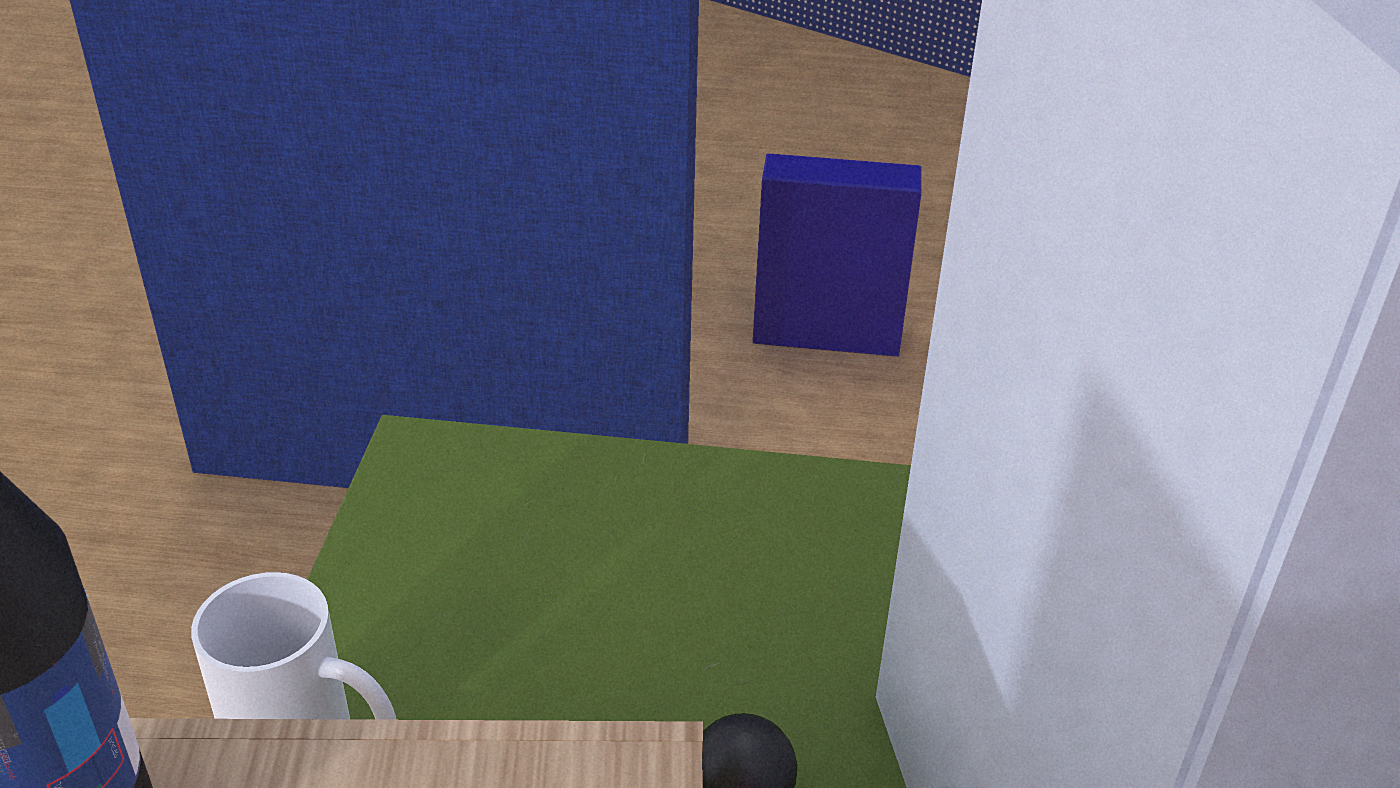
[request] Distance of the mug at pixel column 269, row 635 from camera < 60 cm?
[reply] no
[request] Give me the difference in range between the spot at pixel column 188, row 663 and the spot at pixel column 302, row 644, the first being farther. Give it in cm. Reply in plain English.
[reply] Relative to the camera, the spot at pixel column 188, row 663 is deeper than the spot at pixel column 302, row 644 by 125.9 cm.
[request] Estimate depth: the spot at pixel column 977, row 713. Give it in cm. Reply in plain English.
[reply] From the lens, the spot at pixel column 977, row 713 is about 65.7 cm away.
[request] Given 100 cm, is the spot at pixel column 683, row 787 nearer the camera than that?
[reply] yes
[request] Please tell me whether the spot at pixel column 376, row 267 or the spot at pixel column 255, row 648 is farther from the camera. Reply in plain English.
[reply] In this photo, of the spot at pixel column 376, row 267 and the spot at pixel column 255, row 648, the more distant one is the spot at pixel column 376, row 267.
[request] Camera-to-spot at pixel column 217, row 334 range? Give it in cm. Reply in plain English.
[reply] The distance between the lens and the spot at pixel column 217, row 334 is 215.1 cm.
